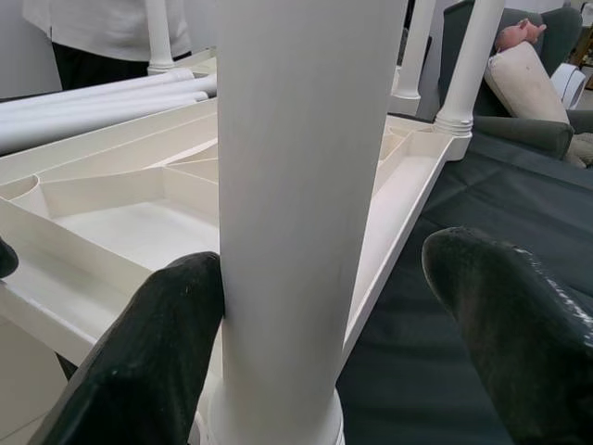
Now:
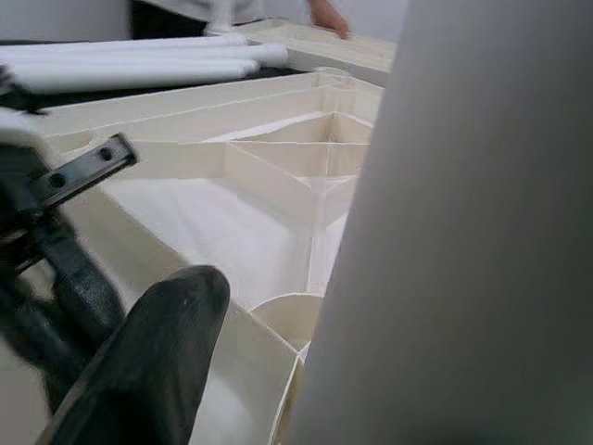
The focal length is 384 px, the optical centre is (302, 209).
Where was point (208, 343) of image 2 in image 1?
on the gripper
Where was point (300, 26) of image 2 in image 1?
hidden
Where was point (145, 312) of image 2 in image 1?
on the gripper
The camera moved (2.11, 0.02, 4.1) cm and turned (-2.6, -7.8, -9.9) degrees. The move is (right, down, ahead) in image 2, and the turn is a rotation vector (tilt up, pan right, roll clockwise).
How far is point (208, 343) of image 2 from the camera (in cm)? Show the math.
Same point in image 1: it moves with the camera, so can't triangulate
Estimated depth: about 8.0 cm
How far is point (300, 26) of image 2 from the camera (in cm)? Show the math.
Same point in image 1: hidden, so can't triangulate
Estimated depth: about 94.0 cm
